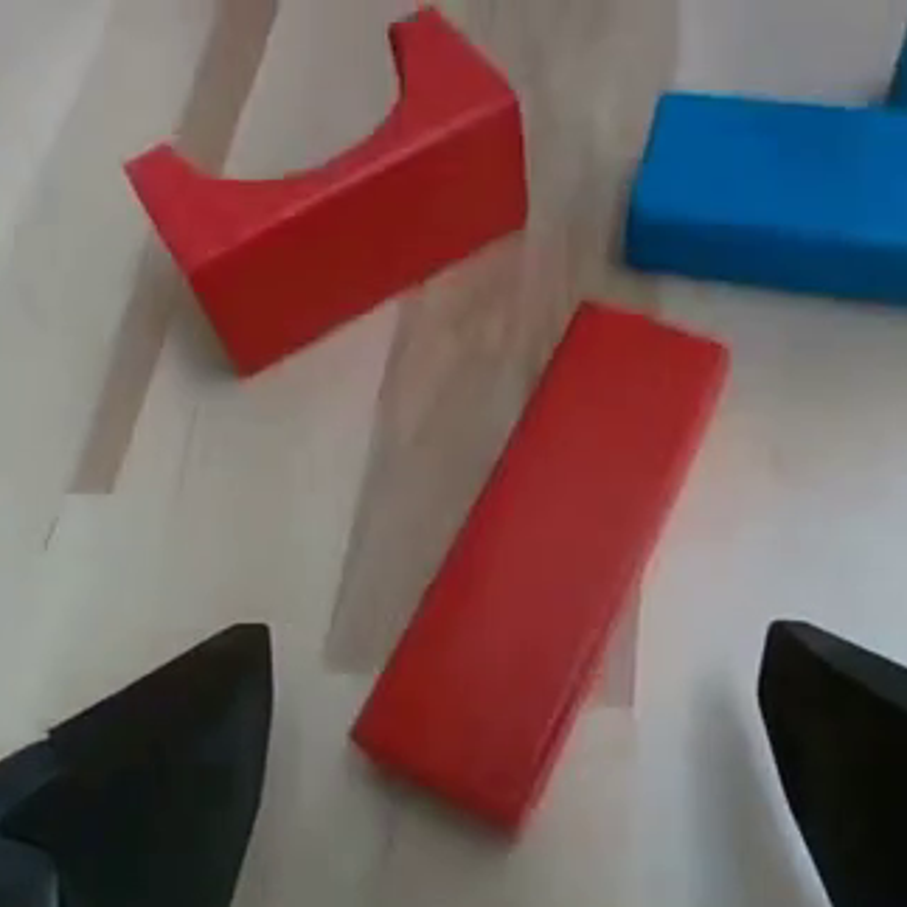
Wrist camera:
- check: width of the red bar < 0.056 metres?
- Yes
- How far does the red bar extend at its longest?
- 0.076 metres
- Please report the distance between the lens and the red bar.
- 0.125 metres
